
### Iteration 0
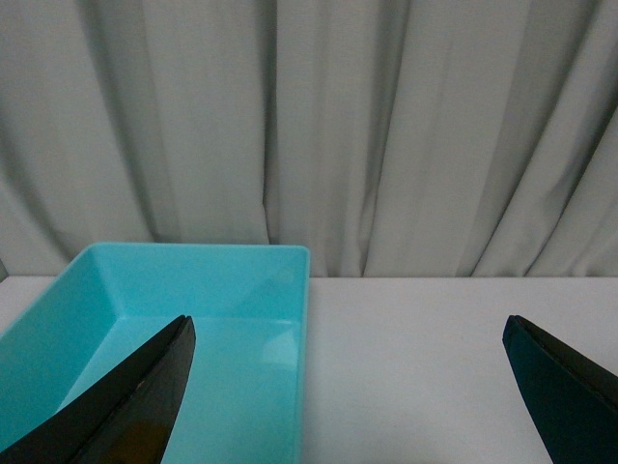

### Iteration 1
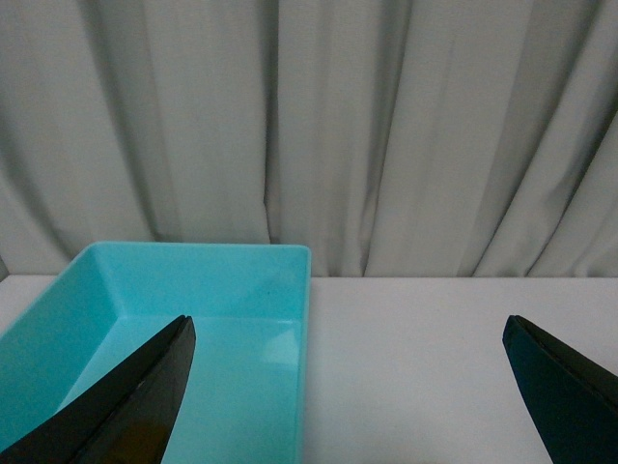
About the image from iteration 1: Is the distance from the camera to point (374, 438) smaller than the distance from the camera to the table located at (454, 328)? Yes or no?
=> Yes
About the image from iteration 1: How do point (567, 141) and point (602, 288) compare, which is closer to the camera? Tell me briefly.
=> Pretty sure it's point (567, 141).
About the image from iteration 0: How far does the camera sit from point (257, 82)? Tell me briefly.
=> Point (257, 82) sits about 37.2cm away.
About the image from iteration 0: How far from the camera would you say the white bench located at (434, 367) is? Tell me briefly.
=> About 40.7cm.
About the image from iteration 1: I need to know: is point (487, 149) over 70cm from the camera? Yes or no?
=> No
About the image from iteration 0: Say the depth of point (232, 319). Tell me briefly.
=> It's 45.9cm away.
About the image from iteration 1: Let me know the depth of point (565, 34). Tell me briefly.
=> It's 35.9cm away.
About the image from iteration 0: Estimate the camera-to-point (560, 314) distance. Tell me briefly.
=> About 47.8cm from the camera.
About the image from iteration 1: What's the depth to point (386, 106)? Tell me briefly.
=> 40.6cm, roughly.
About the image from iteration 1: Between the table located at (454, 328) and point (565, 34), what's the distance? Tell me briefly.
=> It's about 32.0cm.
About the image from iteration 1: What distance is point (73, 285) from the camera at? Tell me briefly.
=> Maybe 38.6cm.
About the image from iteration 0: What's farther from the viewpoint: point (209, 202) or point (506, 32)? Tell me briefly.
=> Point (209, 202) is further.
